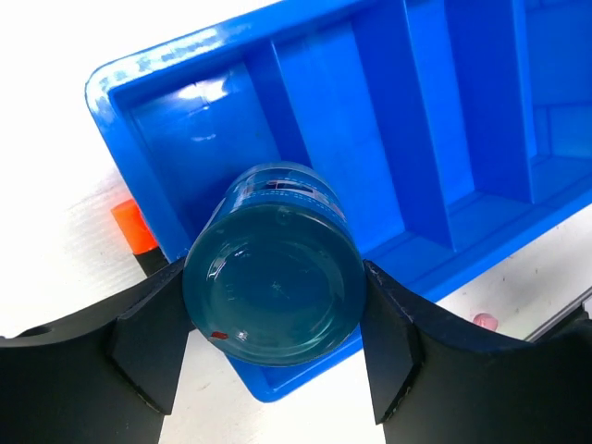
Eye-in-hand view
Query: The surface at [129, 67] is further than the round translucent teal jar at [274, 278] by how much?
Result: 0.8 inches.
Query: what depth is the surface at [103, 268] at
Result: 9.5 inches.
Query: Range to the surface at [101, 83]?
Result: 5.5 inches.
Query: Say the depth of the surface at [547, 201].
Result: 11.1 inches.
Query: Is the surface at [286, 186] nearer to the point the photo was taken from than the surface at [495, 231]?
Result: Yes.
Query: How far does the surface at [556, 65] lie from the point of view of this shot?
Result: 11.9 inches.
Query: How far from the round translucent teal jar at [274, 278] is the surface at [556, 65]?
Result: 13.0 inches.
